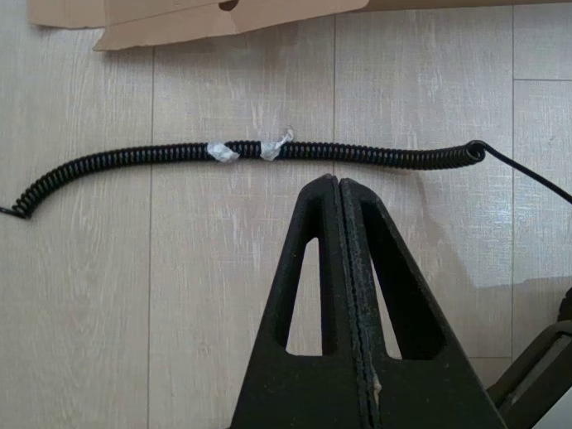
* **range to the spot at (495,366):** 0.621 meters.
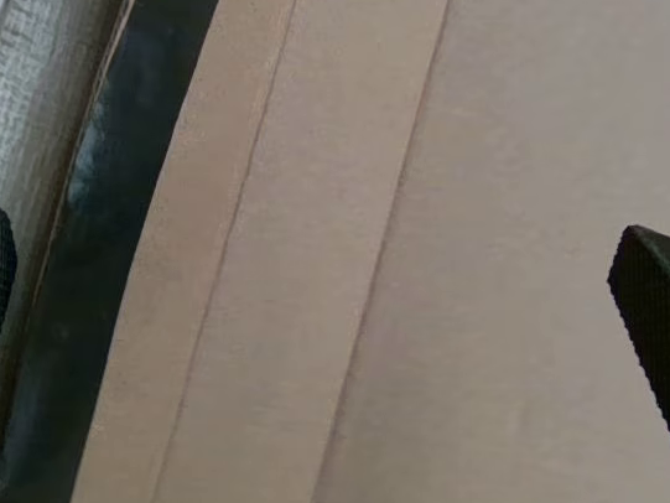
* **range to the dark tape strip seen at (99,233):** 0.134 meters.
